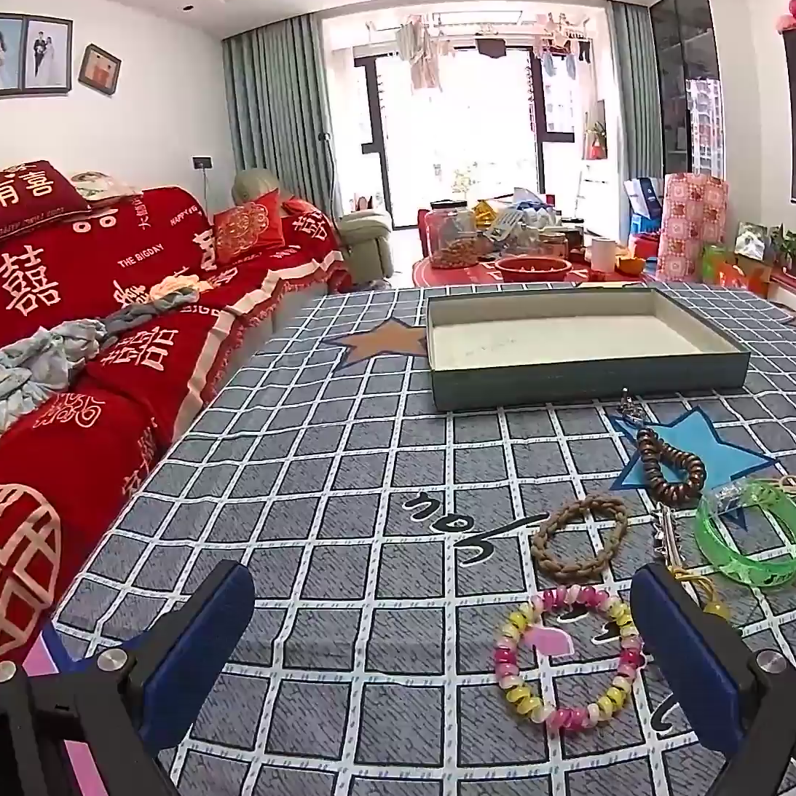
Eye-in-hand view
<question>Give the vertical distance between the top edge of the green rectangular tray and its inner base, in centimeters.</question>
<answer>2.9 cm.</answer>
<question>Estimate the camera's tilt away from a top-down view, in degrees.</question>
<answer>63°.</answer>
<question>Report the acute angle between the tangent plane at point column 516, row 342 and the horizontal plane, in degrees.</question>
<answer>2°.</answer>
